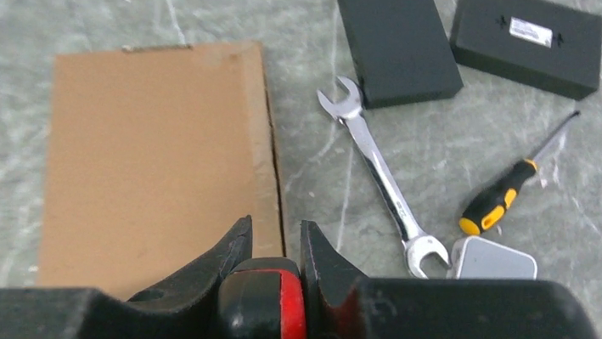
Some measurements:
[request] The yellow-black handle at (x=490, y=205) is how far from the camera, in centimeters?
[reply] 33.8 cm
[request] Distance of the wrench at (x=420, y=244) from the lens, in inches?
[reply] 13.6 in
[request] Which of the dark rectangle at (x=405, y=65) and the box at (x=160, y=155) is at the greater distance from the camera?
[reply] The dark rectangle
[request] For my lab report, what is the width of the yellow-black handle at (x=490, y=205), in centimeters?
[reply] 2.5 cm
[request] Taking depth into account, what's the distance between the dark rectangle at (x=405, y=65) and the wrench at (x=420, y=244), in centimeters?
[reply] 18.2 cm
